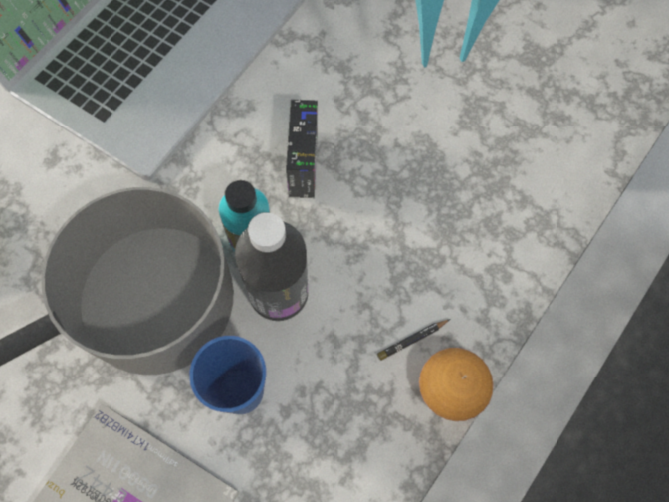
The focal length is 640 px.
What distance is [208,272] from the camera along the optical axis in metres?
0.69

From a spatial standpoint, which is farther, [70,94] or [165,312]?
[70,94]

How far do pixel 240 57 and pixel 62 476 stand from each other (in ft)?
1.66

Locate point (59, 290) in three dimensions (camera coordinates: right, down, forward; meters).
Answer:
(-0.269, 0.038, 0.620)

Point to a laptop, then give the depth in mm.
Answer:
(111, 34), 791 mm

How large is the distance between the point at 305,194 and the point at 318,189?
0.068ft

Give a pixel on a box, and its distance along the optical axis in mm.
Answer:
(302, 148), 677 mm

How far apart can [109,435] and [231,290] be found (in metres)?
0.18

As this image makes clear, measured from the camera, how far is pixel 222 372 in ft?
2.08

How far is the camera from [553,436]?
1.30 metres

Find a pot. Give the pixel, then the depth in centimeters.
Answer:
[120,290], 68.2 centimeters

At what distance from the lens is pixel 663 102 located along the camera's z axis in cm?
78.8

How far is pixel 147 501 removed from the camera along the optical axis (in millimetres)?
595

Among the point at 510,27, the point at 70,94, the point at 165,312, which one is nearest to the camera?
the point at 165,312

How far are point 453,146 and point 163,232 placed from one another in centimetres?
34.9

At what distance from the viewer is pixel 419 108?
777 mm

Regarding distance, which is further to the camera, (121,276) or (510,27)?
(510,27)

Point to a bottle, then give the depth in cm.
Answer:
(273,267), 55.3 cm

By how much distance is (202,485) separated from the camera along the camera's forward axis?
0.60 m

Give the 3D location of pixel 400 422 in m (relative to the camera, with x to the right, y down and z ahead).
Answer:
(0.066, 0.171, 0.643)

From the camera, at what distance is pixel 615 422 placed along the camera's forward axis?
3.460ft
